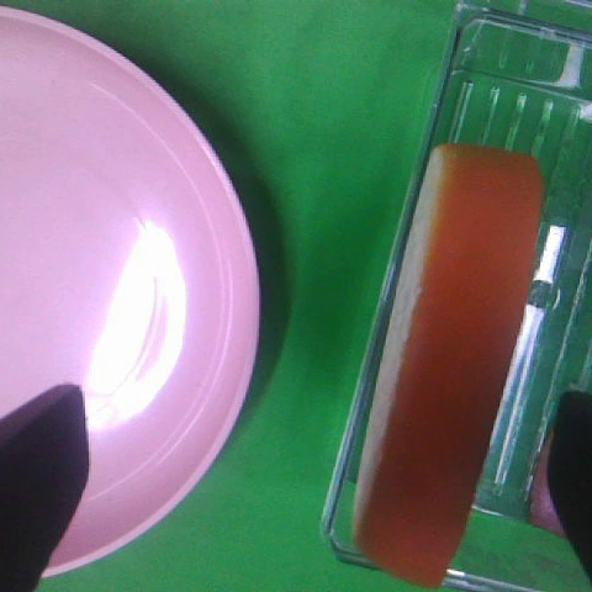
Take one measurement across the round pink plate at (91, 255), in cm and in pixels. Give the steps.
Physical size ≈ 18.1 cm
Opposite edges: (93, 41), (93, 559)
Size in pixels = 559 - 41 = 518 px
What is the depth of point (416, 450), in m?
0.119
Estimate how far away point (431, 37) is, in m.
0.241
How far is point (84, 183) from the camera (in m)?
0.238
